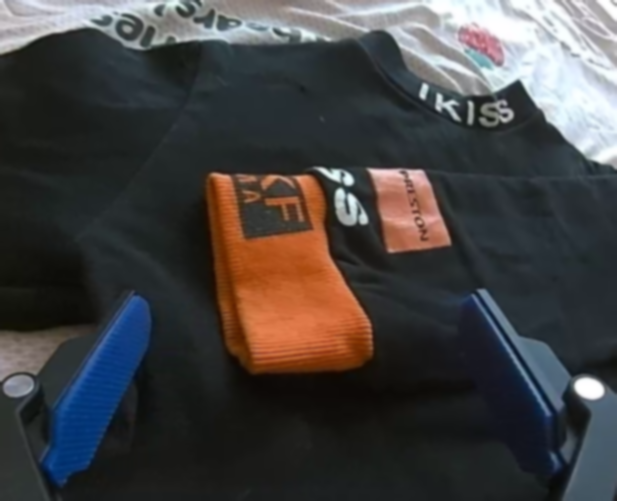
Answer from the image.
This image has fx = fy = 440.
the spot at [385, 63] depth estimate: 26 cm.
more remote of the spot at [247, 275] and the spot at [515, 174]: The spot at [515, 174].
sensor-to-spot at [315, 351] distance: 15 cm.
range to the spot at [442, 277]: 22 cm.
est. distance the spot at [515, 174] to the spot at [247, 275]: 21 cm.
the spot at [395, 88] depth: 26 cm.
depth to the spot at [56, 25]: 21 cm.
